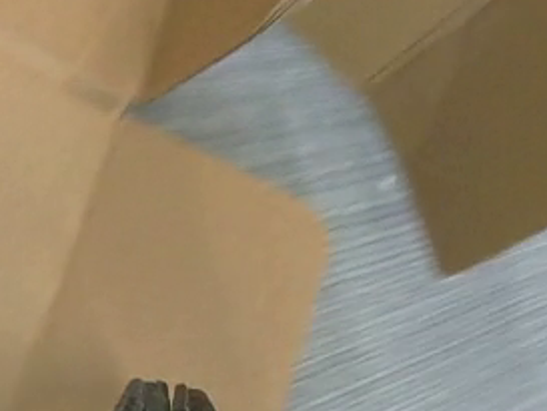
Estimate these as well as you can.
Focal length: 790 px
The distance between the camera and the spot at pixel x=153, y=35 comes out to 20.8 centimeters.
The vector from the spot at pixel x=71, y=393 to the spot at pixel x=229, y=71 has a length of 11.3 centimeters.
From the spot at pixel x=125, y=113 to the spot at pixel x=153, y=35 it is 2.3 centimeters.
